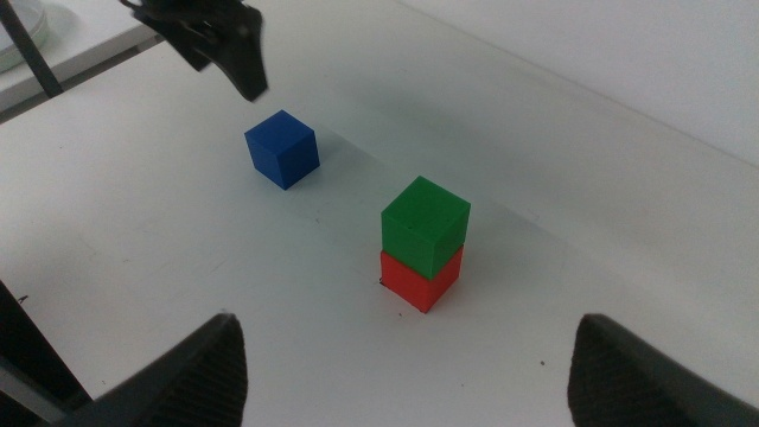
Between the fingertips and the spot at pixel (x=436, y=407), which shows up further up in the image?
the fingertips
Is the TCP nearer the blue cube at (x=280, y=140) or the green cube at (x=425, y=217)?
green cube
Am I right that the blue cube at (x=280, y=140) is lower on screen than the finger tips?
no
